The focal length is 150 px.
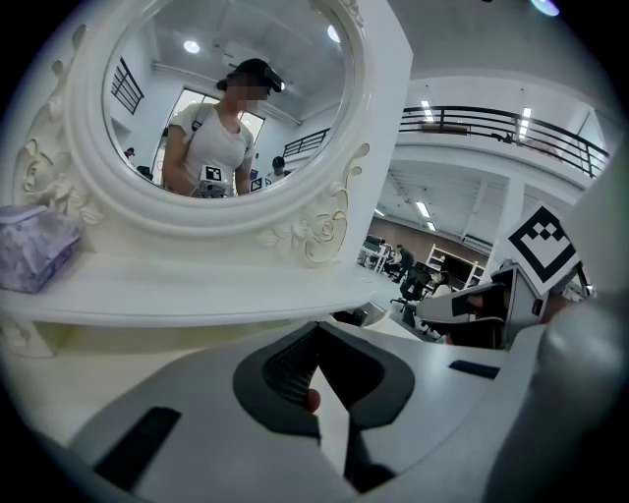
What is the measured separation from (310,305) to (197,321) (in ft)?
0.45

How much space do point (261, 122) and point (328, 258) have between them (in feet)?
20.80

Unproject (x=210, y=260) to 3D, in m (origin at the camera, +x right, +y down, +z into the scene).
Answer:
(-0.163, 0.017, 0.202)

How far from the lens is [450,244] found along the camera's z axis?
3.83 m

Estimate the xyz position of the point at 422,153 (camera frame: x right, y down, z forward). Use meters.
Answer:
(1.623, -1.483, 1.758)

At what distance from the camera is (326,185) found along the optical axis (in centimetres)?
27.2

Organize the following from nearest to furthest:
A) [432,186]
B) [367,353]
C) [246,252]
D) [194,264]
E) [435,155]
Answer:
1. [367,353]
2. [194,264]
3. [246,252]
4. [435,155]
5. [432,186]

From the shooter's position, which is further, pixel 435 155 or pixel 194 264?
pixel 435 155

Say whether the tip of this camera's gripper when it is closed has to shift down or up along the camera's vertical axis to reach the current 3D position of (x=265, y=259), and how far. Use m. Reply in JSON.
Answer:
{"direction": "up", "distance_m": 0.036}

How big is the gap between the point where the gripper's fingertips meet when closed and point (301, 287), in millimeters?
141

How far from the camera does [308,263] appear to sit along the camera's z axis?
32.7 centimetres

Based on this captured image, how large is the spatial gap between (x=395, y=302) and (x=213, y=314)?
3.55 m

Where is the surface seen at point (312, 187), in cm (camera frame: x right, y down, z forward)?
(-0.7, -11.2, 25.1)

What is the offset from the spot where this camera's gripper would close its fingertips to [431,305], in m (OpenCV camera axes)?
(0.120, 0.007, 0.025)

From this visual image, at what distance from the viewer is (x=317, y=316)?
233 millimetres

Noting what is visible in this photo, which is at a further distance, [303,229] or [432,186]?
[432,186]

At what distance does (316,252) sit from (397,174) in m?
3.50

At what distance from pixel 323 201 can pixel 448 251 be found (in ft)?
18.20

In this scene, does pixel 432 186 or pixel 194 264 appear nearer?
pixel 194 264

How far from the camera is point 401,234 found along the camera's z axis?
187.66 inches

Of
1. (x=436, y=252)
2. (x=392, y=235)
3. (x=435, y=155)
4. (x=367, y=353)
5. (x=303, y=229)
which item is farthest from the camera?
(x=392, y=235)

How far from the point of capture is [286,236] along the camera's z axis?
0.27 meters

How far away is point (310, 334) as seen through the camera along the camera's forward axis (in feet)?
0.29

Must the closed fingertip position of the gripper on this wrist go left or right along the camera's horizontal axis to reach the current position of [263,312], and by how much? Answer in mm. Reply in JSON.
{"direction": "left", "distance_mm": 67}

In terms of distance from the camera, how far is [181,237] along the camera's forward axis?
0.16 meters

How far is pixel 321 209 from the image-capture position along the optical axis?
297 mm

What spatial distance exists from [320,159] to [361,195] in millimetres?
199
